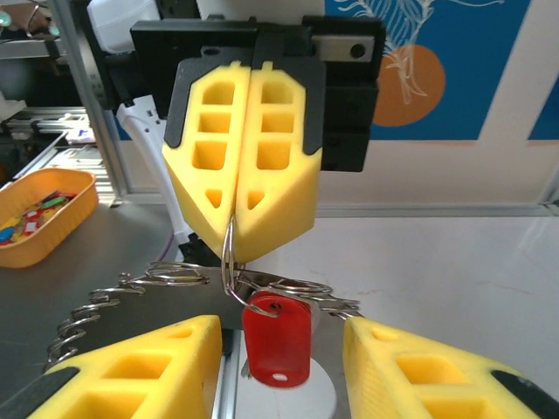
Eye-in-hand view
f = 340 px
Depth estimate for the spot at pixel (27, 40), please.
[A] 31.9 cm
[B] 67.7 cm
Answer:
B
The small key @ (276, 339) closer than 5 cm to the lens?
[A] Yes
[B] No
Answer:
B
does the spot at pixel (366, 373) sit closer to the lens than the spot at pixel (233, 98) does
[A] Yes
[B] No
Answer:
A
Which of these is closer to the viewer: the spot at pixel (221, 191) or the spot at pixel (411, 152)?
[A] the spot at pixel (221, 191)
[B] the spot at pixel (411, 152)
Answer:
A
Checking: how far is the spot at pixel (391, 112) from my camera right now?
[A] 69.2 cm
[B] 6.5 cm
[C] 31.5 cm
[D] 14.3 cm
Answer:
A
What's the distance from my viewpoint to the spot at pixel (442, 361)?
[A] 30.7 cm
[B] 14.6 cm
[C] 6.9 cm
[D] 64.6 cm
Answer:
C
